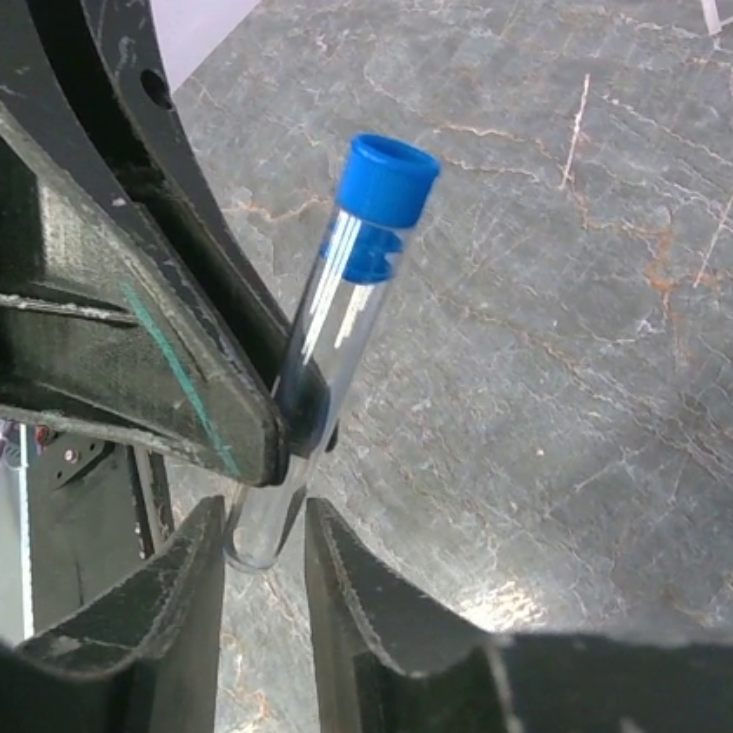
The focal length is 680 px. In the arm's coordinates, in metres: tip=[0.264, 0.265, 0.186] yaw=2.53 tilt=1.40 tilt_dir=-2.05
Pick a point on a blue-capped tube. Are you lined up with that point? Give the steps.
Blue-capped tube: pixel (389, 174)
Spot straight below the gripper: (266, 514)
Offset right in the picture: about 0.061 m
Offset up in the picture: about 0.017 m
Picture right, in the arm's axes = (cos(yaw), sin(yaw)) = (cos(2.53), sin(2.53)) = (-0.819, 0.574)
Picture up, in the arm's axes = (-sin(yaw), cos(yaw)) = (-0.574, -0.819)
Move = offset right * picture right + offset up * picture up = 0.061 * (-0.819, 0.574) + 0.017 * (-0.574, -0.819) = (-0.060, 0.021) m
New position = tip + move = (0.264, 0.265) + (-0.060, 0.021) = (0.204, 0.286) m
Distance to move = sqrt((-0.060)^2 + 0.021^2) = 0.064 m
Lined up (within 0.02 m)? 0.064 >= 0.02, so no
